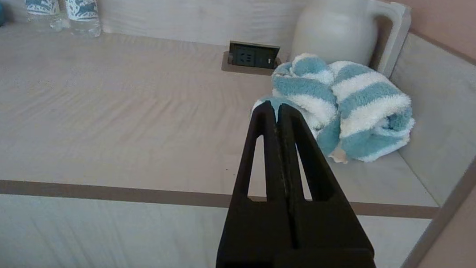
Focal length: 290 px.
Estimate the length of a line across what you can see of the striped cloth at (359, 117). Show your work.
Real size ~ 21.8 cm
Edges: (277, 67), (404, 145)
Apparent size = sqrt((404 - 277)**2 + (145 - 67)**2) = 149 px
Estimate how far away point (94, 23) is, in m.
0.68
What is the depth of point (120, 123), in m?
0.41
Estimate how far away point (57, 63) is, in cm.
55.0
